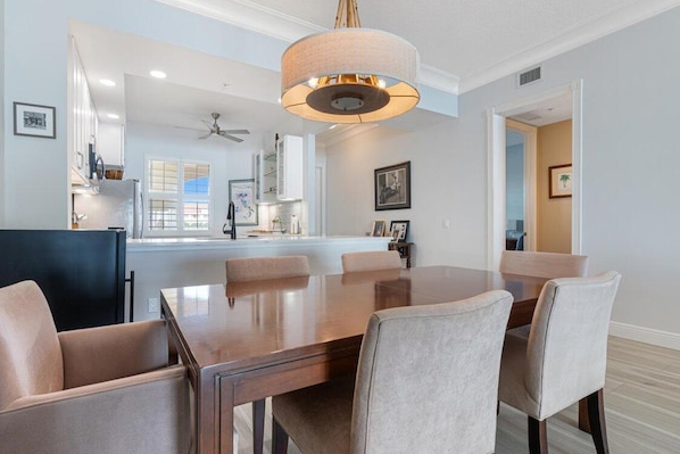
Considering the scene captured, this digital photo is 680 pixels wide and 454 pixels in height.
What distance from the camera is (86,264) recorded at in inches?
72.7

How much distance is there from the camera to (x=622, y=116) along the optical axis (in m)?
2.95

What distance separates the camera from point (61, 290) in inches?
70.8

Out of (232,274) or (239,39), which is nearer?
(232,274)

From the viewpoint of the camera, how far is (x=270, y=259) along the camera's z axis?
1.93 m

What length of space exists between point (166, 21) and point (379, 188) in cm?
384

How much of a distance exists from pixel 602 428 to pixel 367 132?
5212mm

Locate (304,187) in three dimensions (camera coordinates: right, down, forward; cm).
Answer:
(-49, -55, 457)

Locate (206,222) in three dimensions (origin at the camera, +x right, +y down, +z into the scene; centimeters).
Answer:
(-244, -8, 605)

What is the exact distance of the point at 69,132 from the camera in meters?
2.30

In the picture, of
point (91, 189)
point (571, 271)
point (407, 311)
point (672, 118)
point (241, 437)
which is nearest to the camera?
point (407, 311)

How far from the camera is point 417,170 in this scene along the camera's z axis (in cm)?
497

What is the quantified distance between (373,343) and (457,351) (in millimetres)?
241

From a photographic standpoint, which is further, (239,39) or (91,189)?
(91,189)

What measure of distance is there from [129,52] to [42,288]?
76.5 inches

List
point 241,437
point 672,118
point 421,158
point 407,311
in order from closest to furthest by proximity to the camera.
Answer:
point 407,311, point 241,437, point 672,118, point 421,158

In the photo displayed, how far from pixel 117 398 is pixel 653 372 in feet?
10.2

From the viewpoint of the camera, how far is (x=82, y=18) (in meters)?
2.25

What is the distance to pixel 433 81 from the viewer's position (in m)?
4.08

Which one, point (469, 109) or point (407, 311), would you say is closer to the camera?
point (407, 311)

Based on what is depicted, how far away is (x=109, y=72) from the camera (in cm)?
300

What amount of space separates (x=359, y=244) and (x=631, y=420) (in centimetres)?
238

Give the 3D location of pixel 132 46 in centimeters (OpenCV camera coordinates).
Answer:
(-159, -139, 255)
